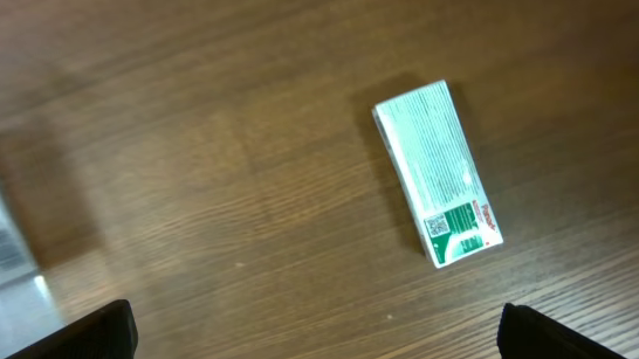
Checking: how far is the point at x=176, y=266 from my camera right now (millimetres)? Reply in plain English.
From the lens, the point at x=176, y=266 is about 283 mm away.
How far back from the lens is the point at x=636, y=326 (millimetres)? Reply in plain English.
Seen from the camera, the point at x=636, y=326 lies at a depth of 290 mm.
How distant is the point at x=176, y=266 from the point at x=185, y=285 (millimetres)? Reply in plain English.
The straight-line distance between the point at x=185, y=285 and the point at x=176, y=266 is 16 mm.
Give me the range from the camera to the point at x=365, y=146. Answer in millimetres. Reply in plain English.
In this image, the depth of the point at x=365, y=146 is roughly 283 mm.
I need to know: is the point at x=317, y=147 over 700 mm from the camera? True or false?
false
